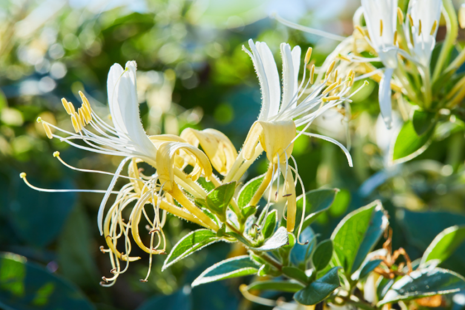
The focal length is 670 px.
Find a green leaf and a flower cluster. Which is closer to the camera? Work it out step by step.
Green leaf: at (358, 236), depth ≈ 15.3 cm
Flower cluster: at (200, 154), depth ≈ 13.1 cm
Depths: 13.1 < 15.3
Closer: flower cluster
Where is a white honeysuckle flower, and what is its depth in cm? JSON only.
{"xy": [286, 117], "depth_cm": 13.8}
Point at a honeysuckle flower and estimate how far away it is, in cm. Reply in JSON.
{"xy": [138, 183], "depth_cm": 13.7}
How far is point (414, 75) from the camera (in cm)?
16.3
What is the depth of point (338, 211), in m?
0.201
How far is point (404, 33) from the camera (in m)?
0.157
